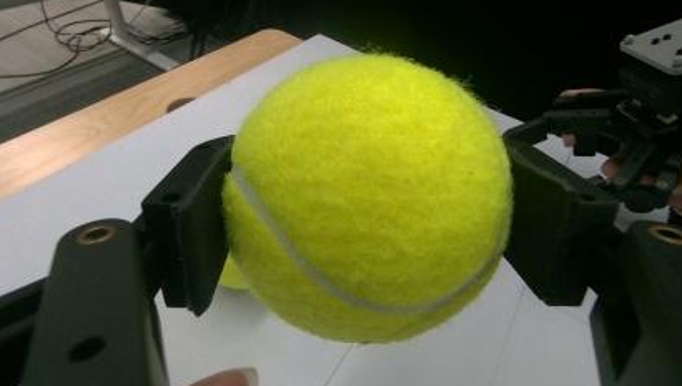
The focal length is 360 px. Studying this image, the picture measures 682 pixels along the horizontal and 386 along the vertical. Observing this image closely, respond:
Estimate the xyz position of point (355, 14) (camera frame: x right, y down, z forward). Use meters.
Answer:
(0.048, -0.609, 1.224)

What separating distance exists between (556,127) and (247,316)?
0.30 metres

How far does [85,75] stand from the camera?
5.216 ft

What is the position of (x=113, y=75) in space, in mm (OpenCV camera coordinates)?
(-1036, -535, 1617)

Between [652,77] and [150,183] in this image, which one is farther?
[150,183]

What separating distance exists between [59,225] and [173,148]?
0.12m

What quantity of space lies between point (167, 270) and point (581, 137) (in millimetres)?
353

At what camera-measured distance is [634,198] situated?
0.26 meters

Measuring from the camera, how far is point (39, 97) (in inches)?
57.04

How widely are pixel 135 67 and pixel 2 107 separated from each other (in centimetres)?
52.9

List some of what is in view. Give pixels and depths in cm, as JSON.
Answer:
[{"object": "yellow tennis ball", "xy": [370, 195], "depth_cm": 7.2}]

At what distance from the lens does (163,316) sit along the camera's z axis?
24.7cm

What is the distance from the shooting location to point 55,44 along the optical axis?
172.8cm

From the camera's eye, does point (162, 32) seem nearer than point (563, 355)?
No

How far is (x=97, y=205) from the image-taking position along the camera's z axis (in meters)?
0.30

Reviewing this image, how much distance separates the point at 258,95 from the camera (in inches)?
17.39

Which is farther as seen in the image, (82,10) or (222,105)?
(82,10)

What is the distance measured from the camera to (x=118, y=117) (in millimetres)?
417
